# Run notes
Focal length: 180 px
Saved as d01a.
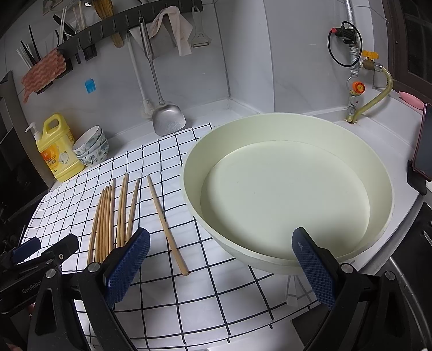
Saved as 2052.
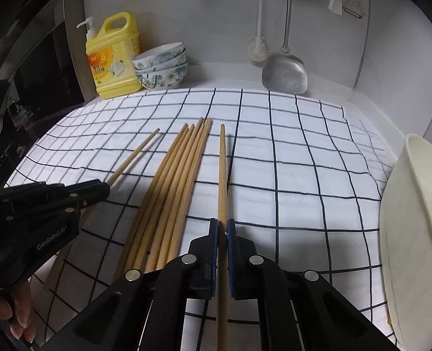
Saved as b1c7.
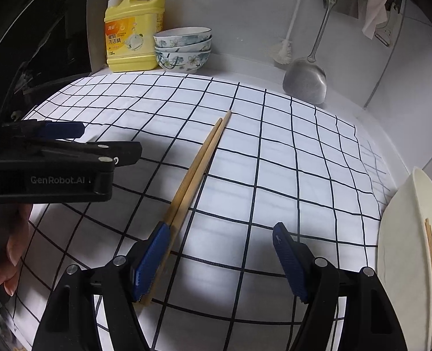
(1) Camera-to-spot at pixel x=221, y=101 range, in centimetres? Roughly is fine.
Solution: 25
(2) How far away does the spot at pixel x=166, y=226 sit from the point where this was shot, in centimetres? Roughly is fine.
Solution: 11
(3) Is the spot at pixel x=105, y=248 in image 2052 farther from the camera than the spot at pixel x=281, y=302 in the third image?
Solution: Yes
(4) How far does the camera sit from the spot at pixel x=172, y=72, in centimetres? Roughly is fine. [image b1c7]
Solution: 30
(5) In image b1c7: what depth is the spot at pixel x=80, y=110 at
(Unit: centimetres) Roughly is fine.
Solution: 22
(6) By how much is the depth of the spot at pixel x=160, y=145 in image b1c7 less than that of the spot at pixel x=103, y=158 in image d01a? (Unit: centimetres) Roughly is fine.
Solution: 28
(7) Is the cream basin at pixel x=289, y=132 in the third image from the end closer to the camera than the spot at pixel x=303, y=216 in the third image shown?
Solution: No
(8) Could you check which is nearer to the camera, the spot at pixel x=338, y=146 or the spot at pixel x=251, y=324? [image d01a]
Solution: spot at pixel x=251, y=324
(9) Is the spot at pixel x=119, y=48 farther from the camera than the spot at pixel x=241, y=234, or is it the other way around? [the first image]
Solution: spot at pixel x=119, y=48
